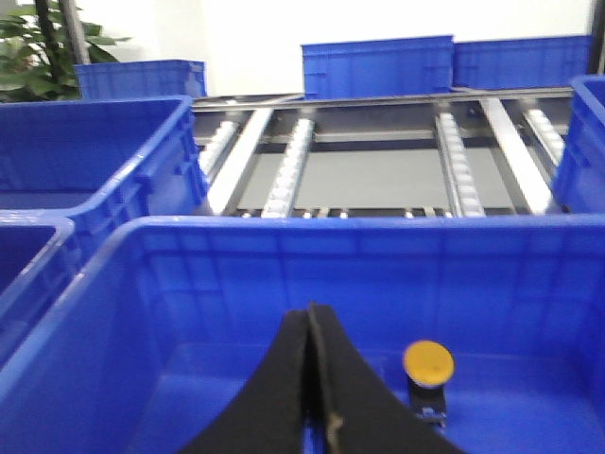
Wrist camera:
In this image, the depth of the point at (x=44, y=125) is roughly 0.76 m.
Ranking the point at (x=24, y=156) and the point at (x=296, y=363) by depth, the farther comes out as the point at (x=24, y=156).
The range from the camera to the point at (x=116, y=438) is 0.40 m.
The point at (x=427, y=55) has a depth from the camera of 1.35 m.
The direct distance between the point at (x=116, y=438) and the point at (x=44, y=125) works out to 0.56 m.
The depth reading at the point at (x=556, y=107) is 0.98 m.
